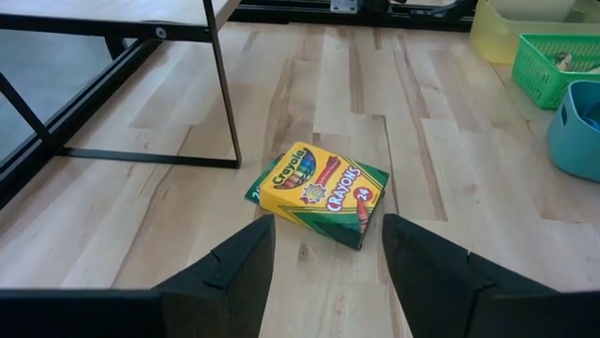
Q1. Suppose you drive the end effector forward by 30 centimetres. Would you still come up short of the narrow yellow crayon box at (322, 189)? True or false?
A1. False.

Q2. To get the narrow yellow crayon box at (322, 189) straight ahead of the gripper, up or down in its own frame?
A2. Down.

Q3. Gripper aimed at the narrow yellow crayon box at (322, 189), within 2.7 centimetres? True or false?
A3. False.

